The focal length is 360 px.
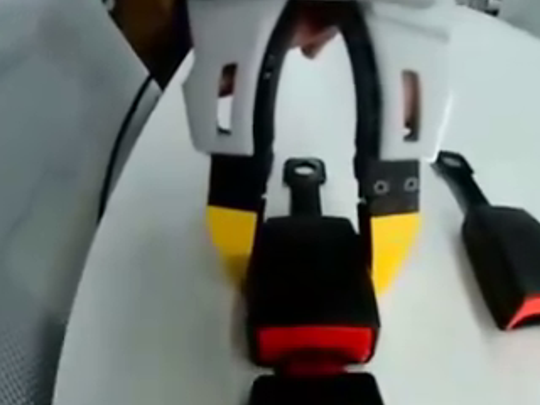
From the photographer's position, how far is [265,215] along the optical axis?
211mm

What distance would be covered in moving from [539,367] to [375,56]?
0.156 metres

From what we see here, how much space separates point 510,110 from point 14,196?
478mm

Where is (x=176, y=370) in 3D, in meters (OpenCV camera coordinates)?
(-0.042, 0.070, 0.138)

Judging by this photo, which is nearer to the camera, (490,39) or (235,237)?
(235,237)

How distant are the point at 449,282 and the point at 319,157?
129 mm

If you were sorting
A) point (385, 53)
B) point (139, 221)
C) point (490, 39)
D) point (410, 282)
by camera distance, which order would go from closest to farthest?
point (385, 53), point (410, 282), point (139, 221), point (490, 39)

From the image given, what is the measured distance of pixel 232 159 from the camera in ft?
0.443

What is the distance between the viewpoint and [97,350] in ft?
0.483

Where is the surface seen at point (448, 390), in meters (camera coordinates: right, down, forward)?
(0.075, 0.076, 0.121)

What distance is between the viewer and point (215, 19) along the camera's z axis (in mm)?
111

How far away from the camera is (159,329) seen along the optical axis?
0.155 m

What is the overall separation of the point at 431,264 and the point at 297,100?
0.219 m

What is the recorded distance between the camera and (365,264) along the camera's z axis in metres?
0.145

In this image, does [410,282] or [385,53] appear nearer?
[385,53]

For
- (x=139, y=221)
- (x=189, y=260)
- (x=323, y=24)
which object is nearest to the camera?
(x=323, y=24)

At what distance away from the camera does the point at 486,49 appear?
605mm

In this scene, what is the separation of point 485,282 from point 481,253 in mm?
15

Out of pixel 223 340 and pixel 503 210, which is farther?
pixel 503 210

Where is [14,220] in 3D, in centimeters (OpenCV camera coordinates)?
(-15.2, 0.1, 17.4)

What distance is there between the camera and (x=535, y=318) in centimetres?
13.6

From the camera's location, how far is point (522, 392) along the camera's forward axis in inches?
4.47
